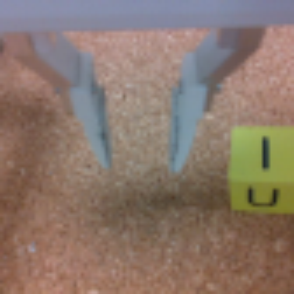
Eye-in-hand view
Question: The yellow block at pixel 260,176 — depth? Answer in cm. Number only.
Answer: 18.2

